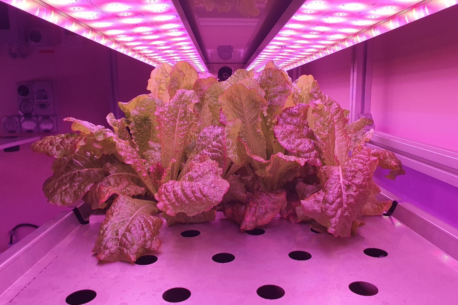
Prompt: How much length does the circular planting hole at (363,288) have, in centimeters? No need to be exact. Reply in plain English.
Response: Physically, the circular planting hole at (363,288) is about 4cm in length.

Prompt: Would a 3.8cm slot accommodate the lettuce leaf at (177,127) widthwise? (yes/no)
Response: no

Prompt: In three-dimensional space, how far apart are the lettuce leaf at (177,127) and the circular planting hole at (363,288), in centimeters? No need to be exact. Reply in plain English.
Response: The estimated distance from the circular planting hole at (363,288) to the lettuce leaf at (177,127) is 34cm.

